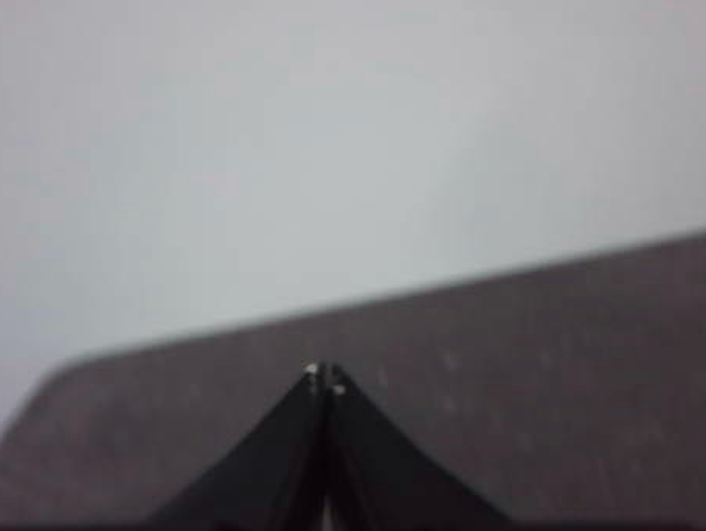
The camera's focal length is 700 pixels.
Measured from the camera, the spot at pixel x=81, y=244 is 804 millimetres away.
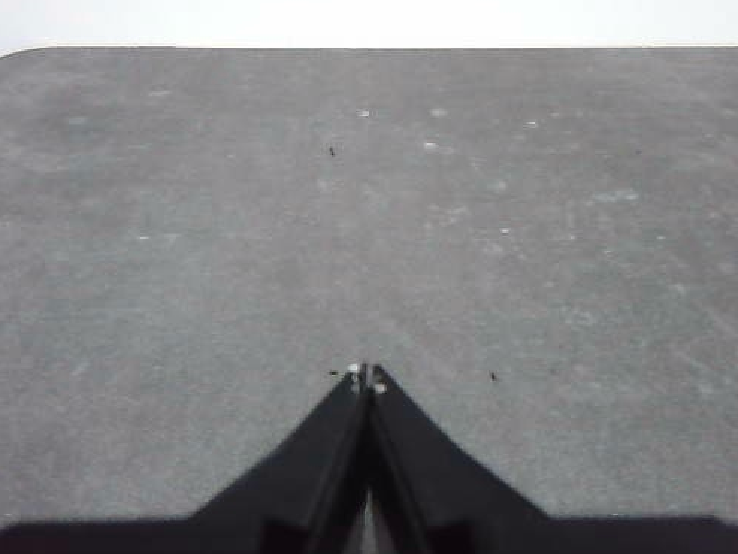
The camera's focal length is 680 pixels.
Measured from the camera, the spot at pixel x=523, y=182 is 473 millimetres away.
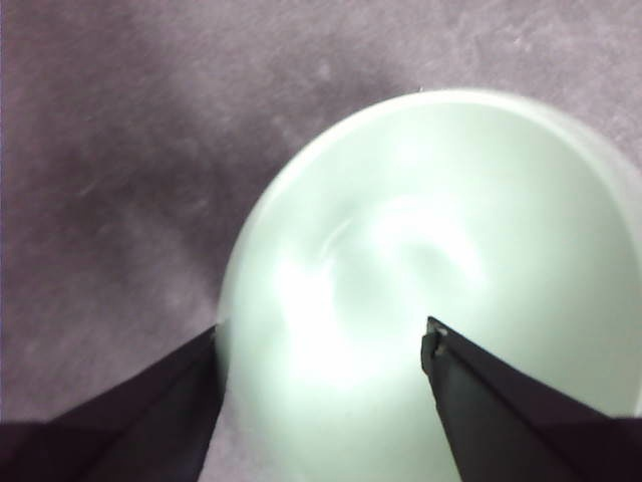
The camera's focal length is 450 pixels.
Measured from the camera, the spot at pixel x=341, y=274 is 202 millimetres away.
